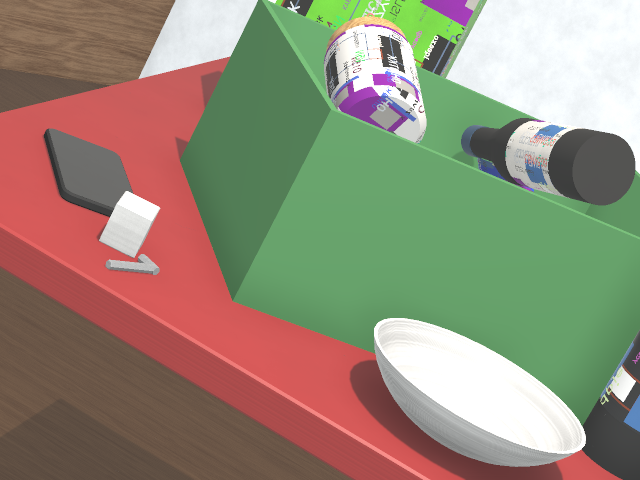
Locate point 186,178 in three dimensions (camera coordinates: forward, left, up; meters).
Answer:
(1.592, 0.120, 0.055)

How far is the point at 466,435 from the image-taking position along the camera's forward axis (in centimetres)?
125.4

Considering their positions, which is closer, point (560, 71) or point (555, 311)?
point (555, 311)

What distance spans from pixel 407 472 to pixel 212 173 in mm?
398

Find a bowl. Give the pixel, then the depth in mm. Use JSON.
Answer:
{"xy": [473, 396], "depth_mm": 1394}

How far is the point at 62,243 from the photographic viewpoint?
4.282 ft

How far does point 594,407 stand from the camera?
1.445 metres

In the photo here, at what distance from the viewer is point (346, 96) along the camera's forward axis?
141.5cm

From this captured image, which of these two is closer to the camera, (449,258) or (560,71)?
(449,258)

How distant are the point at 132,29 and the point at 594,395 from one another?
365.0 centimetres

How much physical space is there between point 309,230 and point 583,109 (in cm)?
300.8

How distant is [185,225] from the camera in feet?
4.834

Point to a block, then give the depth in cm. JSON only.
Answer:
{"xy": [129, 224], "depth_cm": 133.9}

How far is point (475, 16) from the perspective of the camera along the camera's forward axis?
176.2 centimetres

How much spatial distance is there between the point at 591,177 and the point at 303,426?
358 millimetres

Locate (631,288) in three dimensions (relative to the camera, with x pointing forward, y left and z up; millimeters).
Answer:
(1435, -253, -39)

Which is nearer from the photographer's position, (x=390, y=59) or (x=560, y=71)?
(x=390, y=59)

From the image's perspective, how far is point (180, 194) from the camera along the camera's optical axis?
1.542 m

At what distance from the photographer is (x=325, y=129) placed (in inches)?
52.06
